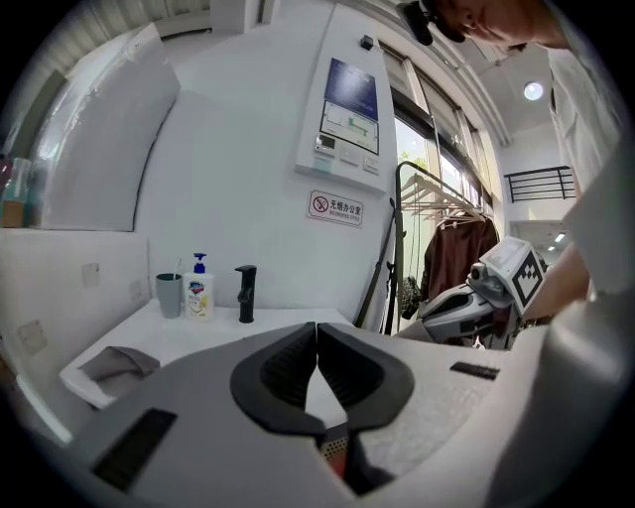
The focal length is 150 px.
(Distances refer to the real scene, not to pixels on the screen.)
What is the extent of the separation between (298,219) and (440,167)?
5.684ft

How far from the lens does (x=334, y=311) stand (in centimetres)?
59.2

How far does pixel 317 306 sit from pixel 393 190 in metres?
0.647

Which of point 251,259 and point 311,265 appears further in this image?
point 311,265

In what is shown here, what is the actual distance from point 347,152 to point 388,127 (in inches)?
15.12

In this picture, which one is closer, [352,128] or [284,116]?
[284,116]

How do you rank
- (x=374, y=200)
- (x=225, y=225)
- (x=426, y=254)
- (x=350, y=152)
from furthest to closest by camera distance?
(x=426, y=254)
(x=374, y=200)
(x=350, y=152)
(x=225, y=225)

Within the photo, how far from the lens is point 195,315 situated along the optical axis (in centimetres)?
34.4

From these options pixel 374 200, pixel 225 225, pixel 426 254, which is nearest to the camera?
pixel 225 225

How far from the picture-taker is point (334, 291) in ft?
2.050

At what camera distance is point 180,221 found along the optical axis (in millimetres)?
419

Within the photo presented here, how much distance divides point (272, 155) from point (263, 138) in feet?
0.285

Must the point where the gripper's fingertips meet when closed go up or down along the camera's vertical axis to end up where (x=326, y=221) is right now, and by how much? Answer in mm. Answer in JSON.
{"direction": "up", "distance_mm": 172}

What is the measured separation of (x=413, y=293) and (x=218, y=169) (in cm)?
94.6

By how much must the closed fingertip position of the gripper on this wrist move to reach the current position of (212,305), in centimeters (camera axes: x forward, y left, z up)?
(27.0, 31.5, -10.9)

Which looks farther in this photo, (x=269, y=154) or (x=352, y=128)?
(x=352, y=128)

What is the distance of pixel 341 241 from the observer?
62.7 centimetres

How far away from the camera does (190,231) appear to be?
17.17 inches

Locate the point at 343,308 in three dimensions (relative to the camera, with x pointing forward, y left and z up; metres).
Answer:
(0.643, -0.126, -0.259)

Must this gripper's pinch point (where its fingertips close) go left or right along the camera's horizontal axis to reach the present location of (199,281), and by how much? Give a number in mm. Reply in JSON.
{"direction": "left", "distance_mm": 327}

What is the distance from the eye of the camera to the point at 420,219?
1.034 meters

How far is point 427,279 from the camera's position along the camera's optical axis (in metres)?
1.058

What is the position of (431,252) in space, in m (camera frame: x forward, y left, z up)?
(1.043, -0.938, -0.015)

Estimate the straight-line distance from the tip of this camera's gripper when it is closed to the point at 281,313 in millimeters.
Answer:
461

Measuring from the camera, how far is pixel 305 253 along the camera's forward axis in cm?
57.8

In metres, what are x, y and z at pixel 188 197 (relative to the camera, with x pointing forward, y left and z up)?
(0.424, 0.458, 0.190)

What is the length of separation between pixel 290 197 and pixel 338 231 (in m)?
0.240
